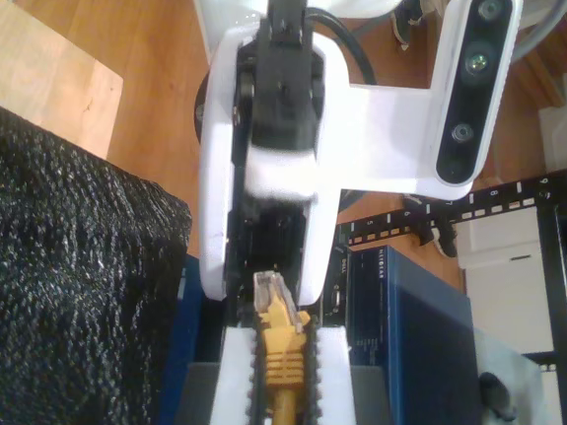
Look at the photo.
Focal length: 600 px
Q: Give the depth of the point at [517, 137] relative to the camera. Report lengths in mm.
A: ~3745 mm.
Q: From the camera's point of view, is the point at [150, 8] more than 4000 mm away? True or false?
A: False.
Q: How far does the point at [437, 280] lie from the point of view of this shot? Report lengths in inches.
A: ~27.4 in.
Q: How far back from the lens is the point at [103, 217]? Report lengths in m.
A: ~0.602 m.
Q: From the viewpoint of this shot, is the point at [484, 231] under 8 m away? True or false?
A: True.
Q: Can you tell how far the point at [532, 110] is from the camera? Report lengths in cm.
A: ~399.9 cm.
